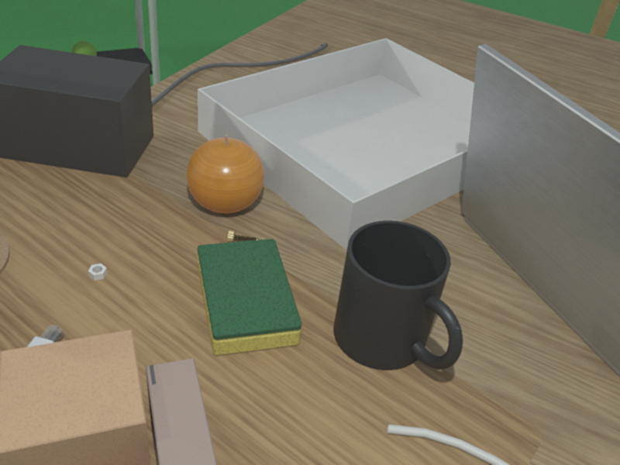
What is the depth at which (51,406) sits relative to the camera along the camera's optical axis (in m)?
0.365

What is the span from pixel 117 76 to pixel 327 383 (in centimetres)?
37.6

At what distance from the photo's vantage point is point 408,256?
1.705ft

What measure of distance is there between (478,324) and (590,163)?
16.7 cm

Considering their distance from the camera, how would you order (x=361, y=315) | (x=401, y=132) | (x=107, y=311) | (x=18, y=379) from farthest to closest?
(x=401, y=132) > (x=107, y=311) > (x=361, y=315) > (x=18, y=379)

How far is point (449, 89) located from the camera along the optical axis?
0.829 metres

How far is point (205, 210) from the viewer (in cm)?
63.7

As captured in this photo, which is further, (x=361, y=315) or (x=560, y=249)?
(x=560, y=249)

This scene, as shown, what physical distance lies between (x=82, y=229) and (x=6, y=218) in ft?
0.233

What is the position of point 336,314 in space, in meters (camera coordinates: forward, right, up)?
(0.513, 0.021, -0.065)

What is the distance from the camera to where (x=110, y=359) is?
394 millimetres

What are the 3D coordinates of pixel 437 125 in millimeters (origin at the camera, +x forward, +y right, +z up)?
(814, 161, 135)

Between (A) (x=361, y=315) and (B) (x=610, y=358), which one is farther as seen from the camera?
(B) (x=610, y=358)

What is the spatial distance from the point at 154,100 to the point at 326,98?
0.219 metres

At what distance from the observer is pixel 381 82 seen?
89.3 centimetres

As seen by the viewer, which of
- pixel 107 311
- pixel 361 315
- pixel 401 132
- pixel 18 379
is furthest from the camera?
pixel 401 132

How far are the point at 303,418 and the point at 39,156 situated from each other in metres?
0.398

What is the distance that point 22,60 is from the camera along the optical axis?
0.653 meters

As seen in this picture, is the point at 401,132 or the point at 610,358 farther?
the point at 401,132

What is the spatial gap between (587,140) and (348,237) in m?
0.229

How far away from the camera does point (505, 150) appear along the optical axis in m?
0.552

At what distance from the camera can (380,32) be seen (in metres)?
1.044

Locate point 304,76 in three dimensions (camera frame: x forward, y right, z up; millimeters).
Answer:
(815, -6, 198)
